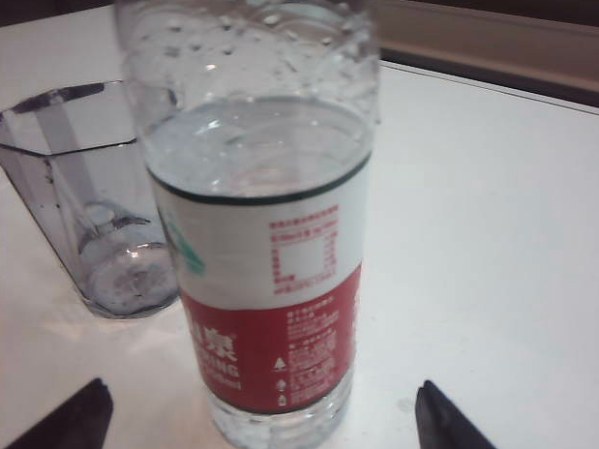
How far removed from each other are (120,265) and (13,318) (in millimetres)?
77

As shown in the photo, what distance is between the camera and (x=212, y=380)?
15.4 cm

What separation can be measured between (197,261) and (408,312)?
0.153 metres

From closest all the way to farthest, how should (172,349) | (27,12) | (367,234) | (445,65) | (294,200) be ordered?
(294,200), (172,349), (367,234), (445,65), (27,12)

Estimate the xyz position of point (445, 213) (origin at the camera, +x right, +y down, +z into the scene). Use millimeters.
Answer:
(103, -8, 308)

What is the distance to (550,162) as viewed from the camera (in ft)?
1.184

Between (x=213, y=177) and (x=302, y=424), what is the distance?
0.354 feet

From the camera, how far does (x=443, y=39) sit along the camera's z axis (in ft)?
1.954

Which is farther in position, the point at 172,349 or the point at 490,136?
the point at 490,136

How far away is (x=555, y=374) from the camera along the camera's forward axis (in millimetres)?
205

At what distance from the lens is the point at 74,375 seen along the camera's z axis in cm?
21.0

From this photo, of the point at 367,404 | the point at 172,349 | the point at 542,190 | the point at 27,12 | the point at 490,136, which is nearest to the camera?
the point at 367,404

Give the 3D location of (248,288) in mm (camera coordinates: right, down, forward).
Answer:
(-14, 17, 116)

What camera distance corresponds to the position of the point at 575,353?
214 mm

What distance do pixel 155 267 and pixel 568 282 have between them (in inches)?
9.08

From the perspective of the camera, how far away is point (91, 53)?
62.7 cm

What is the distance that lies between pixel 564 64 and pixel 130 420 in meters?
0.582

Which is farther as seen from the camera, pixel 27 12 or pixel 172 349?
pixel 27 12

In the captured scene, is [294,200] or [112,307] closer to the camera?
[294,200]

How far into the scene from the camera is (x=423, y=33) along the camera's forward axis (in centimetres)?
60.8

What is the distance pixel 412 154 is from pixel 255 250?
0.298m

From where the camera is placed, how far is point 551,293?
0.807 feet

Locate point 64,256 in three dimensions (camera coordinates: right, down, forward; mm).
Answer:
(-108, 15, 205)
